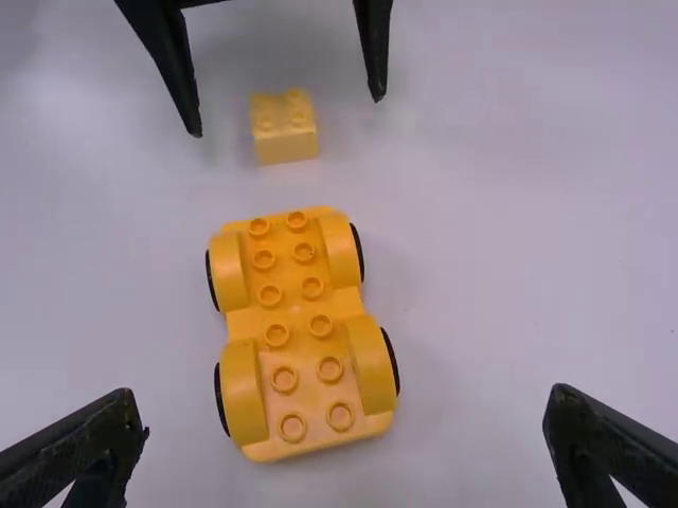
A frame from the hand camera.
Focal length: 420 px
The true width of the yellow block at <307, 370> is 5.1 cm.
The longest visible dimension of the yellow block at <307, 370> is 9.4 cm.
The range from the camera to the yellow block at <307, 370> is 14.3 cm.
